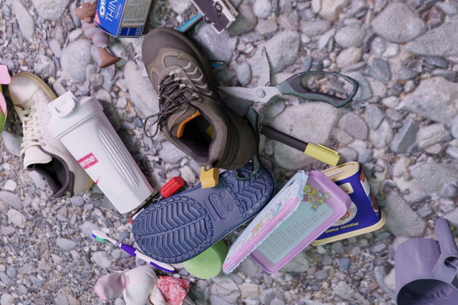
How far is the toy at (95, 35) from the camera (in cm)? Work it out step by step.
Edges: (83, 3), (110, 65)
Physical size across the line of sight ≈ 10.6 cm
Apparent size = √((110 - 83)² + (65 - 3)²) = 68 px
Focal length ≈ 420 px
Distance from the camera = focal length × physical size / apparent size = 420 × 10.6 / 68 = 65.5 cm
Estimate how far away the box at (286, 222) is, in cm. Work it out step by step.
Edges: (321, 172), (226, 273)
Physical size across the line of sight ≈ 20.1 cm
Apparent size = √((321 - 226)² + (273 - 172)²) = 139 px
Distance from the camera = focal length × physical size / apparent size = 420 × 20.1 / 139 = 60.7 cm
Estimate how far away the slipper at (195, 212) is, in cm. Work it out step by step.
Edges: (138, 246), (274, 179)
Physical size across the line of sight ≈ 25.0 cm
Apparent size = √((274 - 138)² + (246 - 179)²) = 152 px
Distance from the camera = focal length × physical size / apparent size = 420 × 25.0 / 152 = 69.1 cm
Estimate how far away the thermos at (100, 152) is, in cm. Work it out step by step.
Edges: (59, 95), (135, 208)
Physical size across the line of sight ≈ 23.2 cm
Apparent size = √((135 - 59)² + (208 - 95)²) = 136 px
Distance from the camera = focal length × physical size / apparent size = 420 × 23.2 / 136 = 71.6 cm
